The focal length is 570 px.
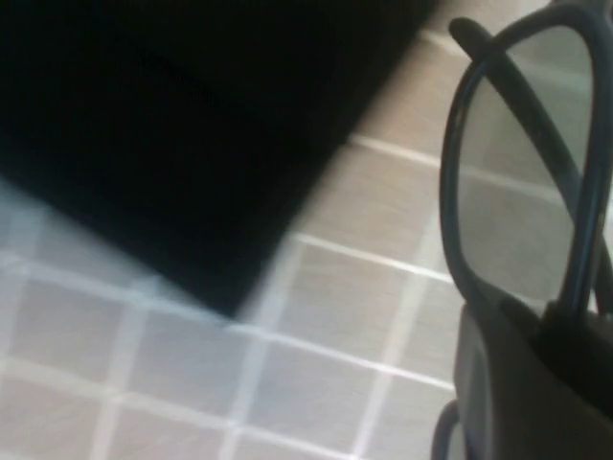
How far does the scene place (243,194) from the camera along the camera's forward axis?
0.207m

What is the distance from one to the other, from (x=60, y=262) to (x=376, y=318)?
119 mm

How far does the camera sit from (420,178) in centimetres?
20.6

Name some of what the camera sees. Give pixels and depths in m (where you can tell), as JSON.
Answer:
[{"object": "glasses", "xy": [522, 162]}, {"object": "case", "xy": [172, 125], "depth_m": 0.203}]

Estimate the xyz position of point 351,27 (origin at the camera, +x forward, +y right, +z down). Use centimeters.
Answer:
(19.5, 1.8, -7.1)

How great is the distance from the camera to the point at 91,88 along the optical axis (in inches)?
7.97

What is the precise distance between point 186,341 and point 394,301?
0.260 feet

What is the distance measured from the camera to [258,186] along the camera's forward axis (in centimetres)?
20.6

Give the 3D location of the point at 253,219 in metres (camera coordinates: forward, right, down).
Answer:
(0.208, -0.016, -0.006)

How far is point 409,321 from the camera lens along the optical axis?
21.3cm

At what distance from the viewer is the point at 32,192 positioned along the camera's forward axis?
0.693 ft

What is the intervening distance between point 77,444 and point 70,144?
11.5 cm

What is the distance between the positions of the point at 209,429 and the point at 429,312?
3.74 inches

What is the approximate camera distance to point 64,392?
0.223 m

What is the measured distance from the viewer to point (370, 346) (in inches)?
8.44
